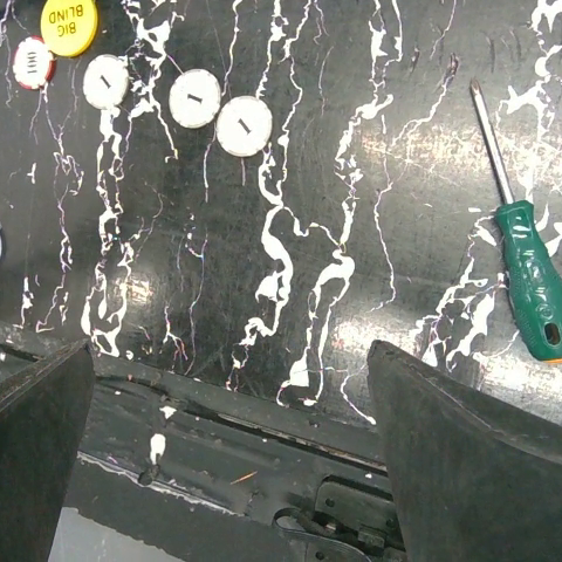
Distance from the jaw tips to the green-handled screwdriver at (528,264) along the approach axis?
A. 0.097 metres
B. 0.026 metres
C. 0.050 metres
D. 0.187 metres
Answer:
A.
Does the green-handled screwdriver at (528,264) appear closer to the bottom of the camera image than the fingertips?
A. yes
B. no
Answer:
B.
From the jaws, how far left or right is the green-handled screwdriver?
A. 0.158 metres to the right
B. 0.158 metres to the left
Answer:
A.
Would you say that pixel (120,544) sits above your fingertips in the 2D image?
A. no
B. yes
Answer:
A.
